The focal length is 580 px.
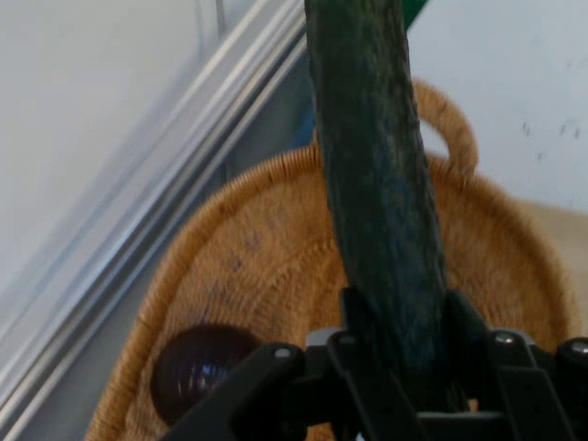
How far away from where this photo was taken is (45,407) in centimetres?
54.5

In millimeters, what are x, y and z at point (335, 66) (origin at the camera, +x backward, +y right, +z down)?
(-166, 12, -44)

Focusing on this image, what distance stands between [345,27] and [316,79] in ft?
0.055

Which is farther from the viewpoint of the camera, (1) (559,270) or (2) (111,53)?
(2) (111,53)

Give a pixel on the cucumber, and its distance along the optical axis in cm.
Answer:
[378,184], 16.0 cm

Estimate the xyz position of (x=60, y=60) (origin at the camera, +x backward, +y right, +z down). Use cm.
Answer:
(-51.4, -20.5, -14.1)

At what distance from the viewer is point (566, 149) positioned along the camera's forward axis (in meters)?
0.451

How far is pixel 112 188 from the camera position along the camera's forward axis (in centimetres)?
57.0

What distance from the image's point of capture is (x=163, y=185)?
55.8cm

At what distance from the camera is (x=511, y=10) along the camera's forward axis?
0.519 m

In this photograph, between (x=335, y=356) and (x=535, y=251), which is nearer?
(x=335, y=356)

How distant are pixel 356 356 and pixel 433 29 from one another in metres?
0.469

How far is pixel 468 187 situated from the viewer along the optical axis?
0.366 m

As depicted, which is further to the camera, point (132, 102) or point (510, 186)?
point (132, 102)

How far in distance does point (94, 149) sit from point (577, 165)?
17.17 inches

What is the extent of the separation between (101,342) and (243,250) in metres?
0.230

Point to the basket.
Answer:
(248, 242)

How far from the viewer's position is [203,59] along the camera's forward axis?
0.626 m

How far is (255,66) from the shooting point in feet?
2.003
